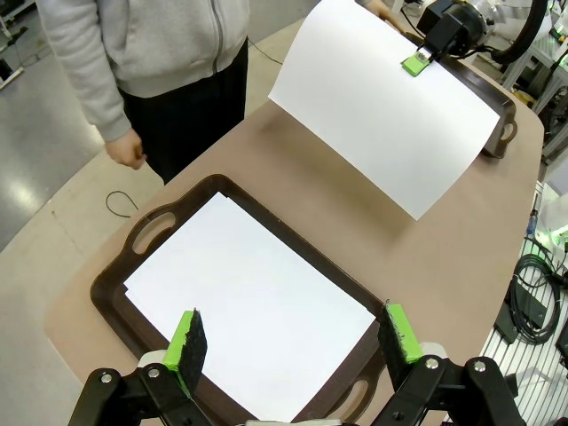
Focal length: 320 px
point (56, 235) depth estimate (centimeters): 136.7
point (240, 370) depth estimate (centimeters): 39.7
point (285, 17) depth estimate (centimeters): 233.5
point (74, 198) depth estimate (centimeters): 147.1
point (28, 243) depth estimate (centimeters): 132.9
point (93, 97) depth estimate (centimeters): 48.1
